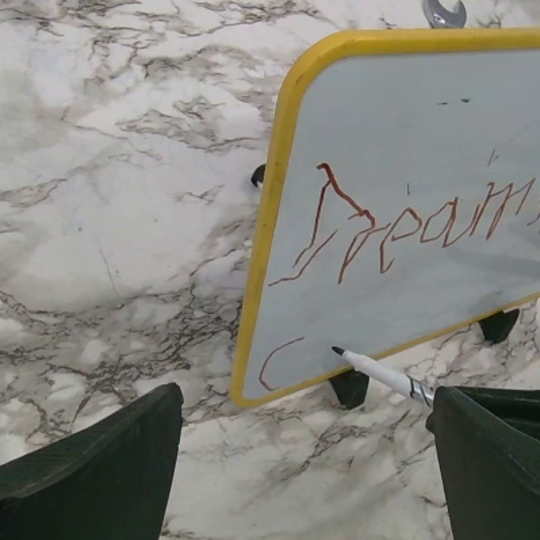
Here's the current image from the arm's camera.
In standard image coordinates, is the x value of the writing at 429,230 greater than half the image width?
(1) yes
(2) no
=> (1) yes
To tow the whiteboard at 451,169 closer to the centre of the photo, which side of it should the rope be tied to, right or left?
(1) right
(2) left
=> (2) left
